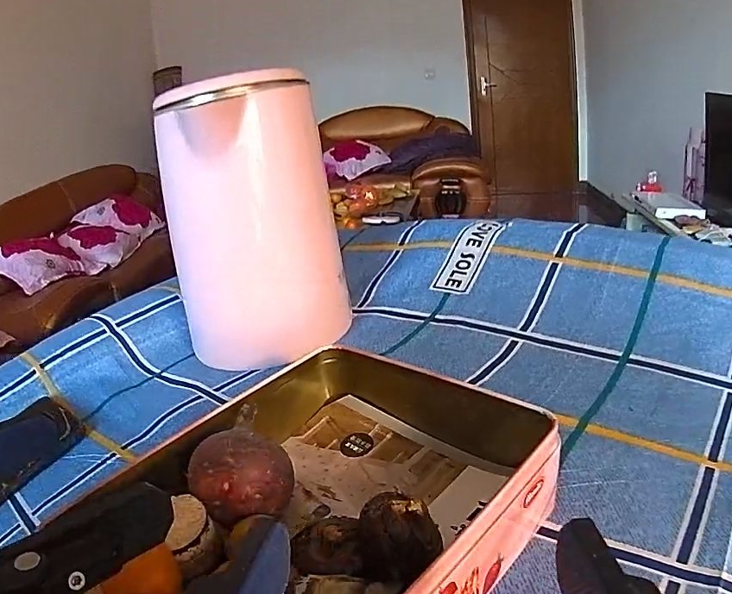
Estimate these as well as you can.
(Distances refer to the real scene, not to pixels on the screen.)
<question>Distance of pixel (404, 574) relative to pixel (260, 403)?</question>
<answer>131mm</answer>
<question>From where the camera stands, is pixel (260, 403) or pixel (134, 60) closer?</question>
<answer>pixel (260, 403)</answer>
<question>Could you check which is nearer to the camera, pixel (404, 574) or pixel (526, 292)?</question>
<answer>pixel (404, 574)</answer>
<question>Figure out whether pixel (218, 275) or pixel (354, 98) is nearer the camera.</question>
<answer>pixel (218, 275)</answer>
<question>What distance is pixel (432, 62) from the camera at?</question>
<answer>4006mm</answer>
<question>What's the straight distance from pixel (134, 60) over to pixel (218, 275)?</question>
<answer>4434mm</answer>
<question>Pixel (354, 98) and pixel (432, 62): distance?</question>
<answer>689mm</answer>
